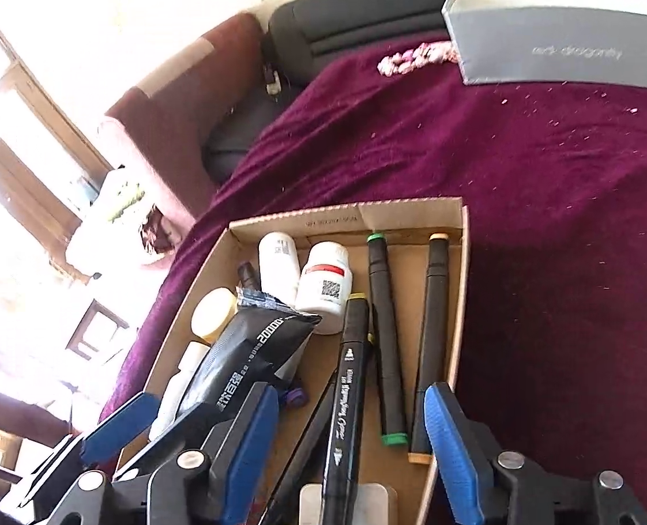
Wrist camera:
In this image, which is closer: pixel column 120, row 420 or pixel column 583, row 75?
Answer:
Pixel column 120, row 420
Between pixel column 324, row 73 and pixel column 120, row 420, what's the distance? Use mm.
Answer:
Approximately 584 mm
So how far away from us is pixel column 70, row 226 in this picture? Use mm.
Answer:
Approximately 2399 mm
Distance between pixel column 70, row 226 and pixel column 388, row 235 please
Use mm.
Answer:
Approximately 3065 mm
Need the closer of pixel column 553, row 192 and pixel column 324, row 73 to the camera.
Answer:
Pixel column 553, row 192
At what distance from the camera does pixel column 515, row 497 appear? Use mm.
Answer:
Approximately 54 mm
